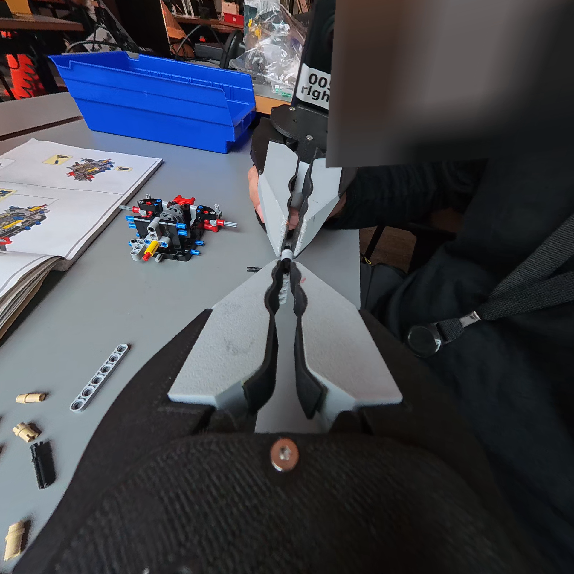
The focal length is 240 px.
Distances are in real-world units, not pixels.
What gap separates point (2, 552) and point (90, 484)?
5.26 inches

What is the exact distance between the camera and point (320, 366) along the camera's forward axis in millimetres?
73

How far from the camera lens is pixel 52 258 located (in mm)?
211

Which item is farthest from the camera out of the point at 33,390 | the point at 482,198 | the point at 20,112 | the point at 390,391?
the point at 20,112

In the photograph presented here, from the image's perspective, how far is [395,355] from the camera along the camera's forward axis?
0.077 metres

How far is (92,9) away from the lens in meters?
3.115

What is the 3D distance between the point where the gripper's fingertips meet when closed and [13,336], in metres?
0.207

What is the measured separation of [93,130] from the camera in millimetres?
459

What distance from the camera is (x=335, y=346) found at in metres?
0.080

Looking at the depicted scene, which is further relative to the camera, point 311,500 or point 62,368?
point 62,368

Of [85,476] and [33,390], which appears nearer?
[85,476]

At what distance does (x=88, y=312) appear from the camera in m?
0.197

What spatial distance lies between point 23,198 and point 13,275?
0.542ft

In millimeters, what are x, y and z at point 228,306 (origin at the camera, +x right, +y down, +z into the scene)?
(-23, 8, 96)

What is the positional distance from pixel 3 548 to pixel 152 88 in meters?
0.532

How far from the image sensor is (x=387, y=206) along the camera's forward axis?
327 millimetres

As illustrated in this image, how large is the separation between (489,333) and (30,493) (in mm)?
305

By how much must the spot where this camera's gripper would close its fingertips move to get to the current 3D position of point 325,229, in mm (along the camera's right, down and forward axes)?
(53, -64, 177)

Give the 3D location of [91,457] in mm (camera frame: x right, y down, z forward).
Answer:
(-43, 37, 53)

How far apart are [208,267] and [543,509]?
29.7 cm

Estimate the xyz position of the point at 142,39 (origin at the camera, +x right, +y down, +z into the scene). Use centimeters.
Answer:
(-41.6, -71.0, 69.2)

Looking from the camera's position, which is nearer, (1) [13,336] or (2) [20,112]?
(1) [13,336]

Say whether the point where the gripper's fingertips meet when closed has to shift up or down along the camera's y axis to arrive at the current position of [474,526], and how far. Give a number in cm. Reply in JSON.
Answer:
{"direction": "down", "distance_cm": 5.6}

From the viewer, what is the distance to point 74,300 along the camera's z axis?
0.203 meters

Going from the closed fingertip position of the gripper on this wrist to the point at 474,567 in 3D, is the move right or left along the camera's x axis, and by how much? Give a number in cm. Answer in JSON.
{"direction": "right", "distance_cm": 2.9}

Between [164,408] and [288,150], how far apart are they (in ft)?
0.641

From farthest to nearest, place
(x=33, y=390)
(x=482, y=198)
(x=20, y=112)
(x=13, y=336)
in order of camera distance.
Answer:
(x=20, y=112) > (x=482, y=198) > (x=13, y=336) > (x=33, y=390)
